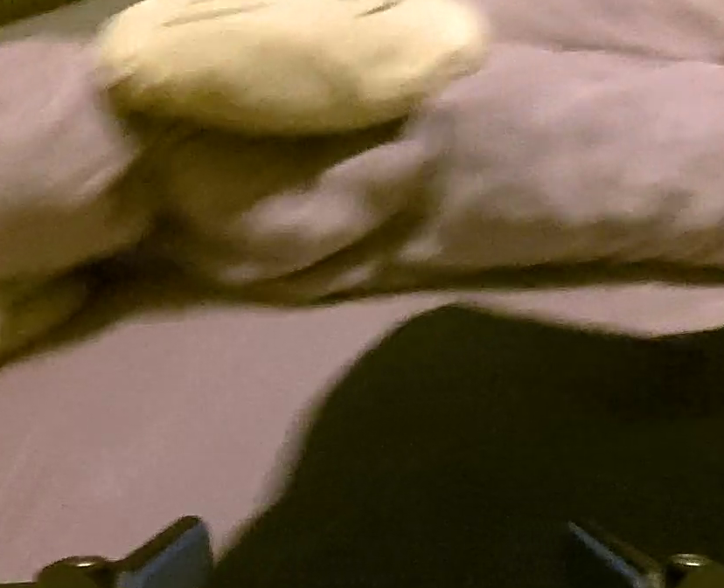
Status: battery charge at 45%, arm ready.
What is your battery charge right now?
45%

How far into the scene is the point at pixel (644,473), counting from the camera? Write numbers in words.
Nine inches.

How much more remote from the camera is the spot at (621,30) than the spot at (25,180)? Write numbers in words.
Nine inches.

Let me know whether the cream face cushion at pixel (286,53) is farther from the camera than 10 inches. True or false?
True.

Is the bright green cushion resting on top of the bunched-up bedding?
The cushion there is cream, not bright green.

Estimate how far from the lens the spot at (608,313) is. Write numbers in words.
Sixteen inches.

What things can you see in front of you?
A cushion, bedding and a dark cloth-like item

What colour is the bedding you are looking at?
Pinkish purple

